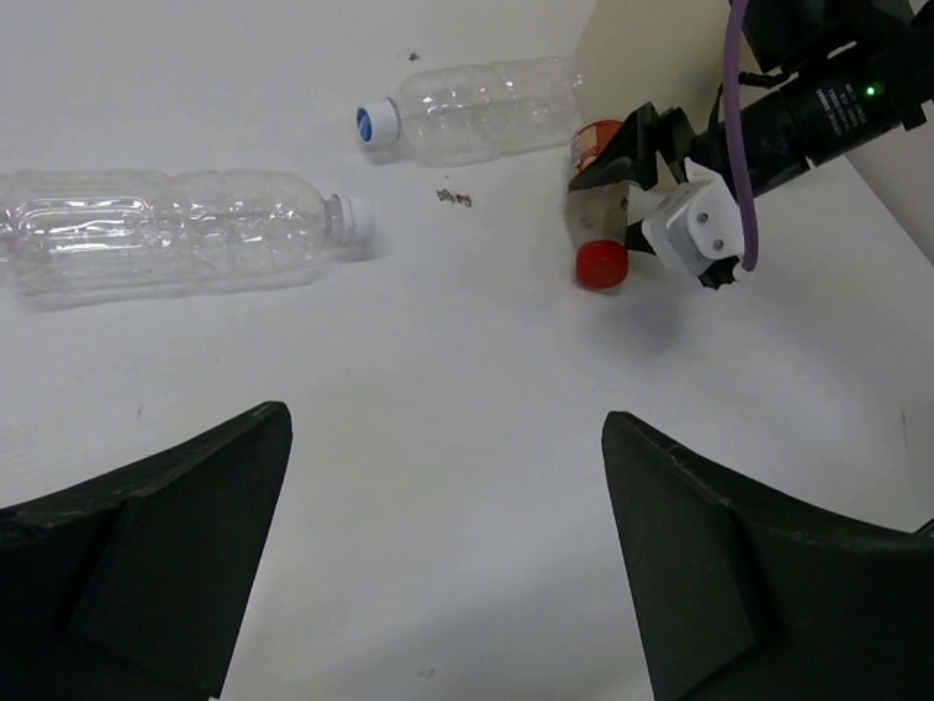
How far does the camera sit from the bottle located at <464, 116> (m)? Use a full sentence.
Along the camera's viewing axis, the bottle located at <464, 116> is 0.490 meters out.
How wide do my fingers need to spread to hold the bottle located at <464, 116> (m)? Use a full sentence.
The bottle located at <464, 116> has a width of 0.076 meters.
